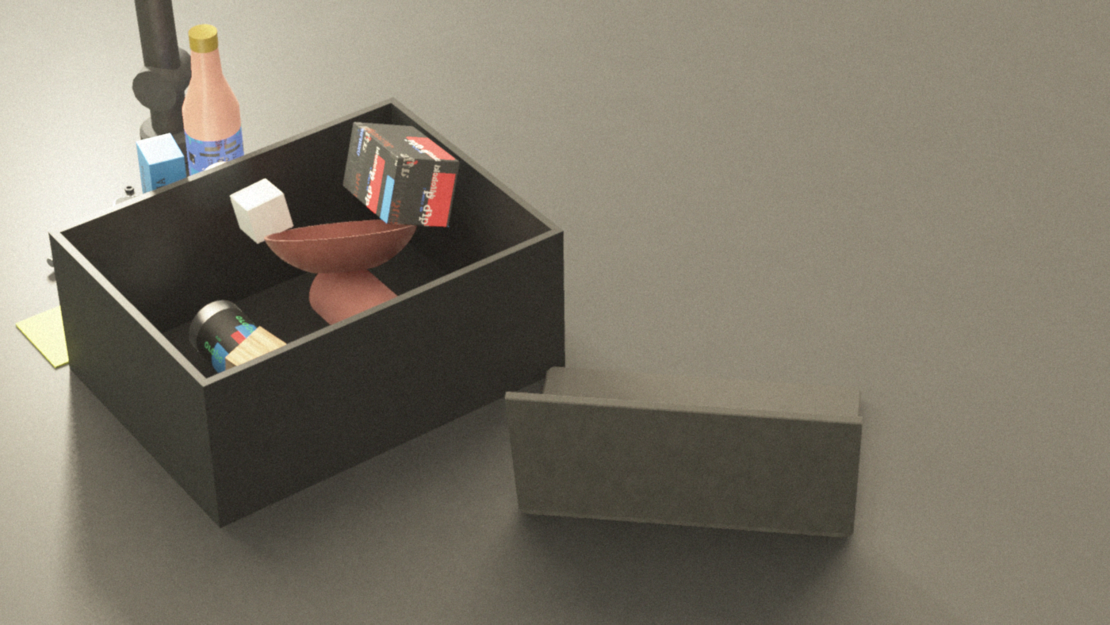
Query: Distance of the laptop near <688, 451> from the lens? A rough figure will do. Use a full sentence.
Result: The camera's distance to the laptop near <688, 451> comes out to 236 cm.
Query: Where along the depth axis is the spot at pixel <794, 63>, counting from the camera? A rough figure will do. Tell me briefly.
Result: The spot at pixel <794, 63> sits 311 cm from the camera.
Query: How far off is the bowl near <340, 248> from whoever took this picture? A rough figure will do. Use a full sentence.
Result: The camera's distance to the bowl near <340, 248> comes out to 254 cm.
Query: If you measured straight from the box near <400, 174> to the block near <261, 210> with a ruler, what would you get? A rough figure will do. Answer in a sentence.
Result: The direct distance between the box near <400, 174> and the block near <261, 210> works out to 16 cm.
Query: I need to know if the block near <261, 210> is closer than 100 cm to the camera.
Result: no
